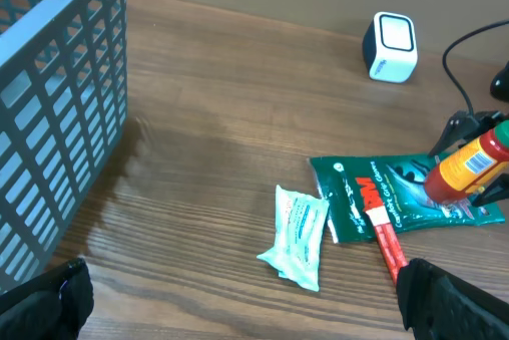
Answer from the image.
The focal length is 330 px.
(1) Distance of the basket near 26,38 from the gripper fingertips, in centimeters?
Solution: 18.9 cm in a straight line.
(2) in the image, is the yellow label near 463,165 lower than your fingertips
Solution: No.
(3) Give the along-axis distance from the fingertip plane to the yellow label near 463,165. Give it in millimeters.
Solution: 316 mm from the fingertips.
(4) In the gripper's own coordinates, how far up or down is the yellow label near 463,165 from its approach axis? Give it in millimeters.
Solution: The gripper should go 125 mm down.
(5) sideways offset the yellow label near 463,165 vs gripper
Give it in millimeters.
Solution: 287 mm to the right, roughly.
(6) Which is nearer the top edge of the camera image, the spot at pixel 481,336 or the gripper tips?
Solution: The gripper tips are nearer the top of the camera image than the spot at pixel 481,336.
